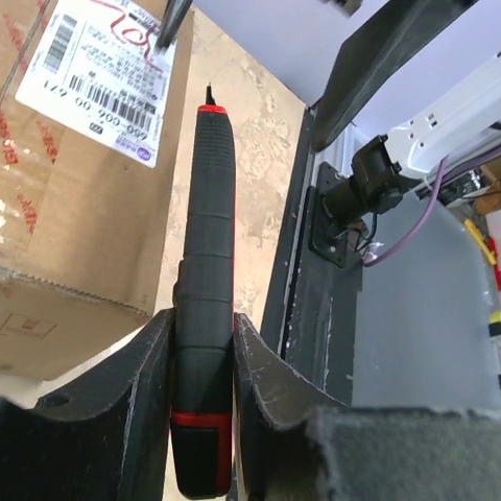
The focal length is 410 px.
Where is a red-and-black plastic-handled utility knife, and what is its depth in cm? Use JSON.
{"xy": [201, 427], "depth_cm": 11.0}
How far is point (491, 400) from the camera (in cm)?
71.4
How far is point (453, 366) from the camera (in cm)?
68.4
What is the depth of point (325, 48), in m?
0.745
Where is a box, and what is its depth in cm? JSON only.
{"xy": [25, 229], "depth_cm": 16.3}
